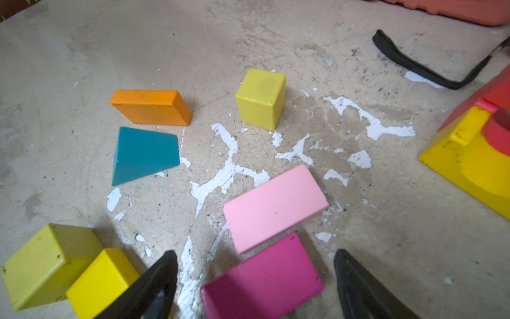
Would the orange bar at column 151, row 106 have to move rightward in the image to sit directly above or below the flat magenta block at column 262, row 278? Yes
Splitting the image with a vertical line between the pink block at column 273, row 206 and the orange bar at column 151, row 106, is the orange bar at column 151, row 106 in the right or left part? Left
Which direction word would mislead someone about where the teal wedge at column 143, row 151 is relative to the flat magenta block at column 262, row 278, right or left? Right
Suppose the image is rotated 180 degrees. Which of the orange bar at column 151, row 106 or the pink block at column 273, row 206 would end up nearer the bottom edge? The orange bar
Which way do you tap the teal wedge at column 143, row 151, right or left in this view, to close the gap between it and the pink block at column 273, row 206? Right
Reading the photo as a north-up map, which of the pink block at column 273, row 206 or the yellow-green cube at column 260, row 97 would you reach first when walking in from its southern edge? The pink block
